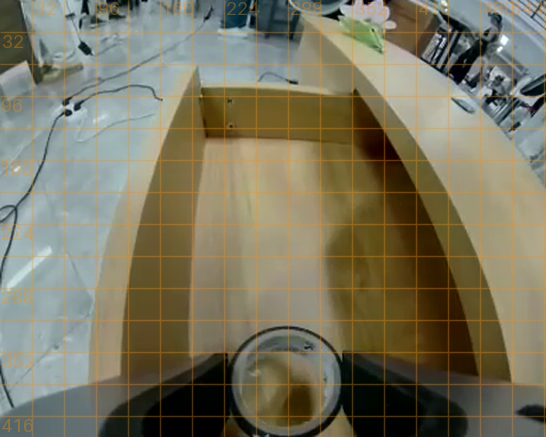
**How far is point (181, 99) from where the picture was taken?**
around 15.8 cm

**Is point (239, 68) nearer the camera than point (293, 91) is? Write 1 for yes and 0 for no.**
0

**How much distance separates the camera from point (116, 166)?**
around 62.9 cm

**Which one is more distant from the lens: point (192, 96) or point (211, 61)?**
point (211, 61)

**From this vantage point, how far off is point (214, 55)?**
around 130.9 cm

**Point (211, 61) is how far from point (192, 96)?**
around 142.7 cm

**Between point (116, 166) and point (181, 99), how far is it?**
around 65.0 cm

